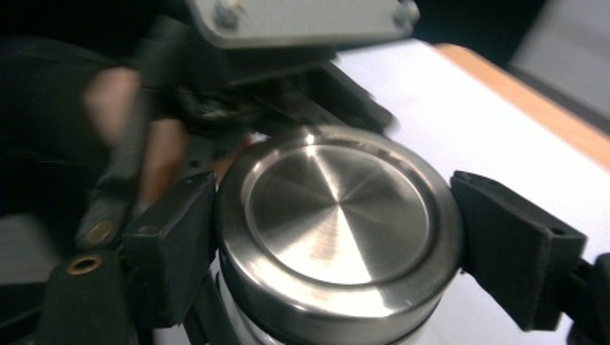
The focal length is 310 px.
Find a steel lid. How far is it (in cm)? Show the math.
Location: (340, 223)
Endpoints: (219, 235), (461, 235)
Span in the image = 461 - 219 = 242 px
Real span ≈ 6.3 cm
Depth = focal length × real span / span in the image = 310 × 6.3 / 242 = 8.1 cm
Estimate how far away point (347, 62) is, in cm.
53.7
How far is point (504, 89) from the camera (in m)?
0.48
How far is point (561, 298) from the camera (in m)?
0.07
